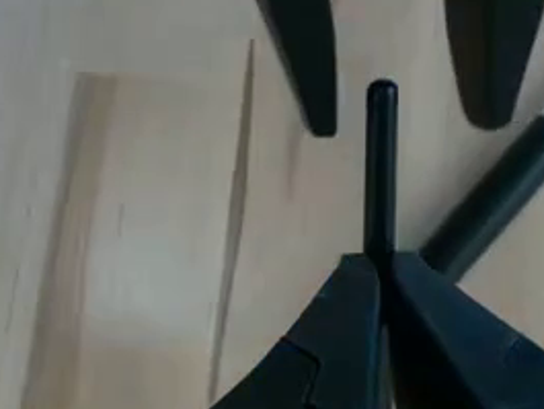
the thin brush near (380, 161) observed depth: 10.7 cm
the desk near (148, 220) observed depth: 17.1 cm
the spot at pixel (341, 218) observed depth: 16.9 cm
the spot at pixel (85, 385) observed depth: 16.7 cm
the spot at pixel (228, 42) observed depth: 17.6 cm
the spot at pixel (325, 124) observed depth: 10.3 cm
